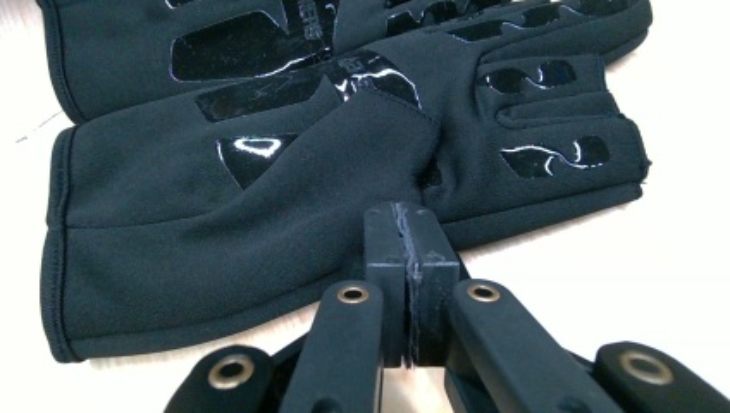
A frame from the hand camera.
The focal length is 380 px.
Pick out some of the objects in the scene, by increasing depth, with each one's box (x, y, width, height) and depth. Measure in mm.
1. black glove: [41, 2, 610, 359]; 126 mm
2. black glove: [38, 0, 465, 122]; 177 mm

